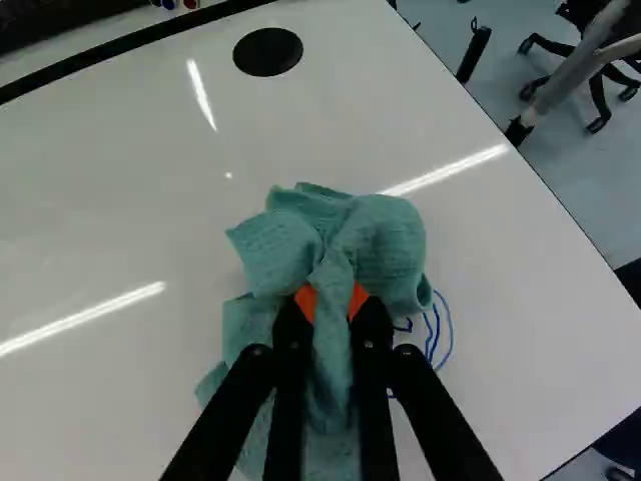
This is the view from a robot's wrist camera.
(1) Along the viewing direction, how far away is the blue scribbles at pixel (448,328)?
[a] 40.9 cm [b] 20.1 cm
Solution: b
(2) Along the viewing direction, how far away is the green towel at pixel (385,242)?
[a] 14.2 cm [b] 27.8 cm
Solution: a
(3) Along the viewing direction, how far away is point (539,450)?
[a] 17.2 cm [b] 33.3 cm
Solution: a
(4) Along the viewing direction, how far away is point (304,337)?
[a] 5.5 cm [b] 8.0 cm [c] 11.7 cm
Solution: c
(5) Along the viewing direction, how far away is point (306,207)?
[a] 16.5 cm [b] 24.1 cm
Solution: a
(6) Along the viewing direction, how far away is point (478,324)?
[a] 9.7 cm [b] 4.7 cm [c] 20.1 cm [d] 2.2 cm
Solution: c
